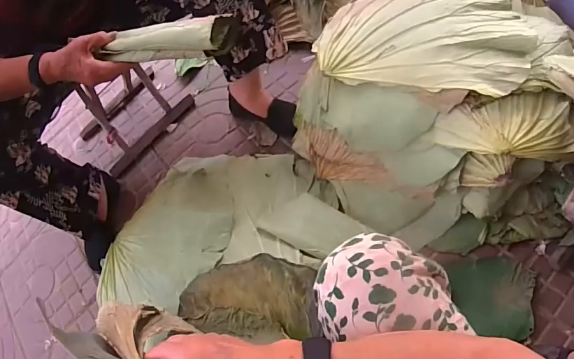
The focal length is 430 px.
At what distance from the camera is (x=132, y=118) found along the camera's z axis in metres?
1.208

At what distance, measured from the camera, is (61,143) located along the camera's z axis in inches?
48.51

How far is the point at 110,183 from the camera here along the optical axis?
40.28 inches

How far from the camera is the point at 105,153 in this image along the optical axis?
1.158 metres

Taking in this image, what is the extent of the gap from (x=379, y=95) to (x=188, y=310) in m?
0.503

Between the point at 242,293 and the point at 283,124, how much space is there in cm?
46.2

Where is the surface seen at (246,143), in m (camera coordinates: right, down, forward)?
(-0.100, -0.087, 1.059)

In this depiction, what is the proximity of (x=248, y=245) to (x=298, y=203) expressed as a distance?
0.138 m

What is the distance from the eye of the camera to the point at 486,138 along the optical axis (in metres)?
0.623

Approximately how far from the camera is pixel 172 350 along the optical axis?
37.6 cm

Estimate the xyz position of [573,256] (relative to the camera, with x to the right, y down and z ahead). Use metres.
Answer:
(0.559, 0.161, 0.711)

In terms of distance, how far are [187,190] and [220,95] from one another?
1.226 ft

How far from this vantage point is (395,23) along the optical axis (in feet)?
2.492

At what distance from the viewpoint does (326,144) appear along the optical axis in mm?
860

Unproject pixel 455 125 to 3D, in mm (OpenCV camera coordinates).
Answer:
(271, -89, 660)

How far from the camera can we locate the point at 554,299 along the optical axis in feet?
2.260

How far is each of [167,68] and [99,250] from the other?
24.18 inches
